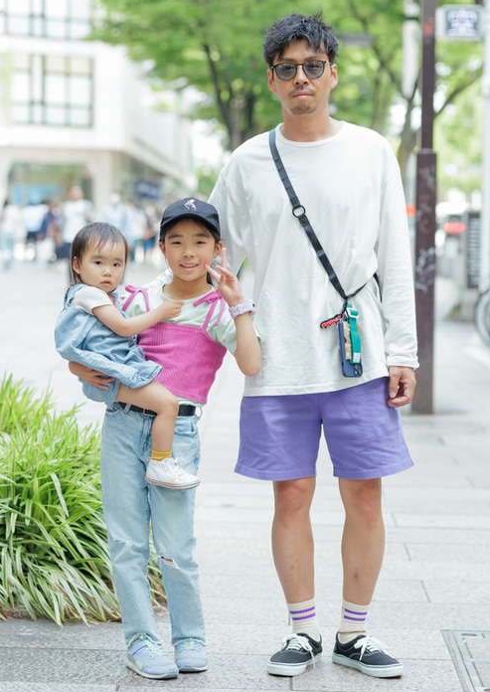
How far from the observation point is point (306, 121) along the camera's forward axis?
3.01 metres

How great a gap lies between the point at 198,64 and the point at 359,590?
21.2 metres

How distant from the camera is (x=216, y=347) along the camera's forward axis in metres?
3.05

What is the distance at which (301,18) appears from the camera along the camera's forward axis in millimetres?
3023

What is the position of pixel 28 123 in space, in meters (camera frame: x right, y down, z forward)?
(-9.23, -9.46, 42.75)

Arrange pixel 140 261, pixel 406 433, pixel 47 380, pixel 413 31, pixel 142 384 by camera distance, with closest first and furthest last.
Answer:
pixel 142 384, pixel 406 433, pixel 47 380, pixel 413 31, pixel 140 261

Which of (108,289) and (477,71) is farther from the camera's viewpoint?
(477,71)

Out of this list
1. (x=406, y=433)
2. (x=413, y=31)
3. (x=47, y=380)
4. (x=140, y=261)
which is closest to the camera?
(x=406, y=433)

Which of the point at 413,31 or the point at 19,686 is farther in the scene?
the point at 413,31

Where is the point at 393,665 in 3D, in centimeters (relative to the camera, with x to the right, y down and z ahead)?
(46, 100, 313)

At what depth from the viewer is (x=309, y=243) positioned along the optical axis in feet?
9.97

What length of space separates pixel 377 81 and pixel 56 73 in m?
23.1

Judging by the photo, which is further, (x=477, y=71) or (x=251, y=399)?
(x=477, y=71)

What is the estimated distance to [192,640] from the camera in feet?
10.4

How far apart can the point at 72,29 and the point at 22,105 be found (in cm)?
384

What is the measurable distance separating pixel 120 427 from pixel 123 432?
2cm

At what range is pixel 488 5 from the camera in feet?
36.8

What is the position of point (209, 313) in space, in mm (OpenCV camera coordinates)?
(-107, -97, 3000)

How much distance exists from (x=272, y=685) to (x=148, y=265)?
2636cm

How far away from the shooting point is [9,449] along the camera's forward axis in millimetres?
3996

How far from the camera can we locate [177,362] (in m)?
3.01

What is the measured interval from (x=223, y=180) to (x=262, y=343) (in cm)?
55

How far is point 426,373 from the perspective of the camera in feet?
25.2
